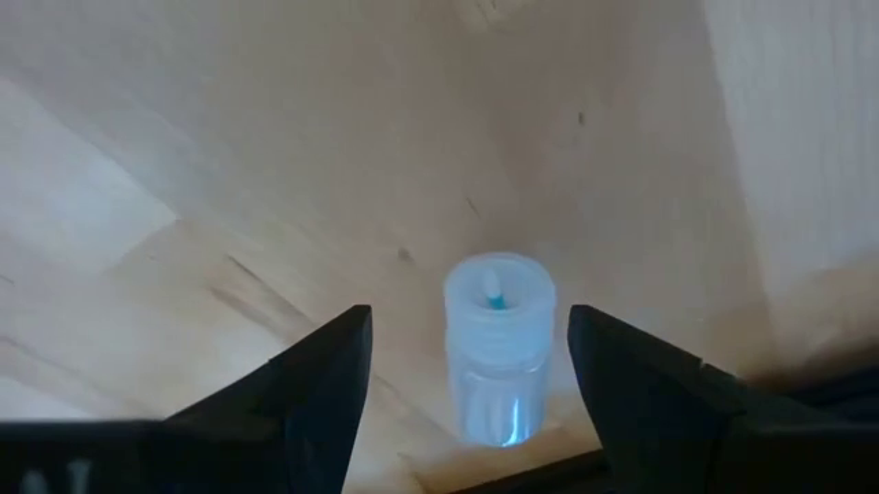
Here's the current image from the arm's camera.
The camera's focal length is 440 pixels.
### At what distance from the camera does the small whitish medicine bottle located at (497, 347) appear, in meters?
about 0.139 meters

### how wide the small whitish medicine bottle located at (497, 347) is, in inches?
about 1.4 inches

